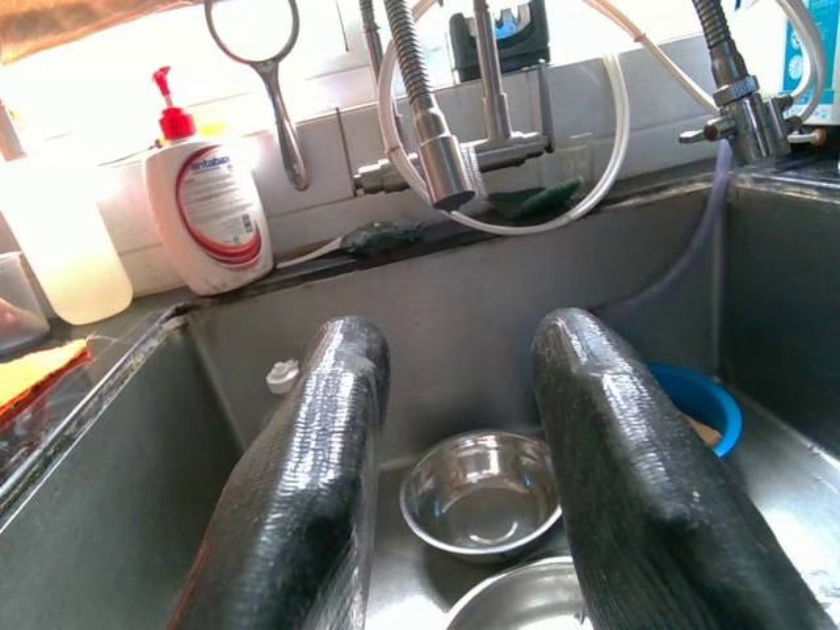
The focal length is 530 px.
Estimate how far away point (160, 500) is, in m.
0.356
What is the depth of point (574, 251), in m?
0.492
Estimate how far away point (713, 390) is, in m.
0.468
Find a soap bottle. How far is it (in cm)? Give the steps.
Position in the image: (208, 197)
Edge pixels: (148, 193), (249, 163)
Size in the image = sqrt((249 - 148)^2 + (193 - 163)^2) = 105 px
Actual size ≈ 8.9 cm
Depth = focal length * actual size / size in the image = 530 * 8.9 / 105 = 44.9 cm
